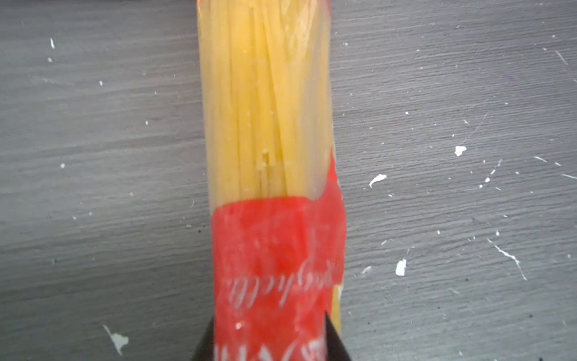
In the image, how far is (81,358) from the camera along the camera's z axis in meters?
0.151

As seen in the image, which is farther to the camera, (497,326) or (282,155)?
(497,326)

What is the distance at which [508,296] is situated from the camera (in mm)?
198

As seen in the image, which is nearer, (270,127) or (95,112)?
(270,127)

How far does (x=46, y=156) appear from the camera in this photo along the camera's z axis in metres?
0.180

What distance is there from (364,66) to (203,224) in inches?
7.45

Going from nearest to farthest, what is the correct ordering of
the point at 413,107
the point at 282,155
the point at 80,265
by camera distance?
the point at 282,155
the point at 80,265
the point at 413,107

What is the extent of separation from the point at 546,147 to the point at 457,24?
132 millimetres

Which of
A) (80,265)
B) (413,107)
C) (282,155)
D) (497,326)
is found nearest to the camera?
(282,155)

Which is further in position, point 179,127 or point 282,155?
point 179,127

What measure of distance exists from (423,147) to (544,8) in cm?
22.6

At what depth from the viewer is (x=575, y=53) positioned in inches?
10.96

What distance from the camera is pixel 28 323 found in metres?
0.151

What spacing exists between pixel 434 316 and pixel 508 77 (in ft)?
0.703

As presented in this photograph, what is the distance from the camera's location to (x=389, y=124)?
0.227m

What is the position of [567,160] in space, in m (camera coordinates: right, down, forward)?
(0.226, -0.017, 0.237)

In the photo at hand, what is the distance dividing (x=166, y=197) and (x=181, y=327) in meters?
0.081

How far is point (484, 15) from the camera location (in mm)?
281

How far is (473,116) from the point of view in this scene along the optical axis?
9.45 inches

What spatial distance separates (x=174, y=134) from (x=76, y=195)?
0.259ft

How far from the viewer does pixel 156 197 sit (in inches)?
7.23

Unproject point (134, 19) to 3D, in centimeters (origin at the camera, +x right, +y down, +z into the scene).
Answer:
(-14.4, -14.0, 22.6)

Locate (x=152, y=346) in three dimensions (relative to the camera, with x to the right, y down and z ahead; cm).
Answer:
(-8.3, 9.4, 15.8)
